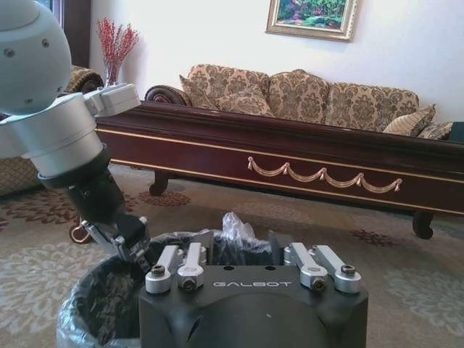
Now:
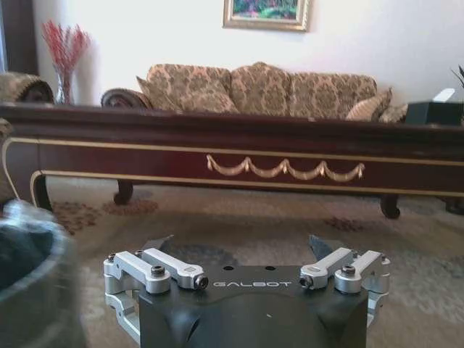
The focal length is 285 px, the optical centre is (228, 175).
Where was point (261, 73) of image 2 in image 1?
[300, 80]
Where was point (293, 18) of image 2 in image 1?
[338, 27]
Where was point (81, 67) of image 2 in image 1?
[128, 62]
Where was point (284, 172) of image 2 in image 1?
[321, 179]
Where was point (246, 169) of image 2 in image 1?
[284, 172]
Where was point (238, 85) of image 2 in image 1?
[276, 91]
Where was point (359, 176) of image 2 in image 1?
[396, 190]
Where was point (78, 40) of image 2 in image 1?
[128, 38]
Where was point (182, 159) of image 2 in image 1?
[224, 158]
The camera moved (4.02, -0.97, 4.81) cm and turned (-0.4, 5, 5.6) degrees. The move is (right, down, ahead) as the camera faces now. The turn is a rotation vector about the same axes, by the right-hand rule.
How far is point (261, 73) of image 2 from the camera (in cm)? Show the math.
Match in image 1: (300, 80)
Lens distortion: small
Corrected for the turn = (300, 80) rotated by (0.4, -5, -5.6) degrees = (265, 74)
Disparity in x = 265 − 261 = 4 px, too small to triangulate
Depth by eye ≈ 249.5 cm
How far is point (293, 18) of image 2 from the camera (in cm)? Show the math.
Match in image 1: (338, 27)
Lens distortion: small
Corrected for the turn = (338, 27) rotated by (0.4, -5, -5.6) degrees = (296, 20)
Disparity in x = 296 − 293 = 3 px, too small to triangulate
Depth by eye ≈ 264.2 cm
